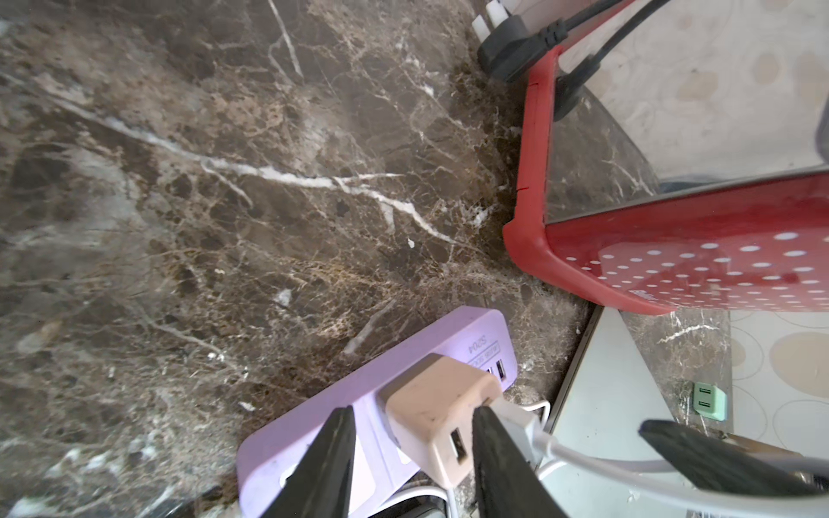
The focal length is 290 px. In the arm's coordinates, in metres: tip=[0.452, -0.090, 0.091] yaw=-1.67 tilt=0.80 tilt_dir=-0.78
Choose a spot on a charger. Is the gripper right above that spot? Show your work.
Charger: at (436, 427)
Where the gripper would land: (334, 371)
Offset right in the image ~ 0.014 m
Offset up in the image ~ -0.006 m
Image right, in the arm's axes = (cos(yaw), sin(yaw)) = (cos(-1.67), sin(-1.67)) = (-0.099, -0.995)
Image up, in the arm's axes = (-sin(yaw), cos(yaw)) = (0.995, -0.099)
Move = offset right * image right + offset up * image up = 0.014 * (-0.099, -0.995) + (-0.006) * (0.995, -0.099) = (-0.007, -0.013) m
Goal = tip + move = (0.452, -0.090) + (-0.007, -0.013) = (0.445, -0.103) m
Length of the move = sqrt((-0.007)**2 + (-0.013)**2) = 0.015 m
Lined up (within 0.02 m)? 0.015 < 0.02, so yes
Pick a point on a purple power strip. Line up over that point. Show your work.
Purple power strip: at (426, 341)
Where the gripper would land: (334, 371)
Offset right in the image ~ 0.048 m
Offset up in the image ~ 0.013 m
Image right, in the arm's axes = (cos(yaw), sin(yaw)) = (cos(-1.67), sin(-1.67)) = (-0.099, -0.995)
Image up, in the arm's axes = (-sin(yaw), cos(yaw)) = (0.995, -0.099)
Move = offset right * image right + offset up * image up = 0.048 * (-0.099, -0.995) + 0.013 * (0.995, -0.099) = (0.008, -0.049) m
Goal = tip + move = (0.452, -0.090) + (0.008, -0.049) = (0.460, -0.139) m
Length of the move = sqrt(0.008**2 + (-0.049)**2) = 0.050 m
Lined up already (within 0.02 m)? 0.050 >= 0.02, so no
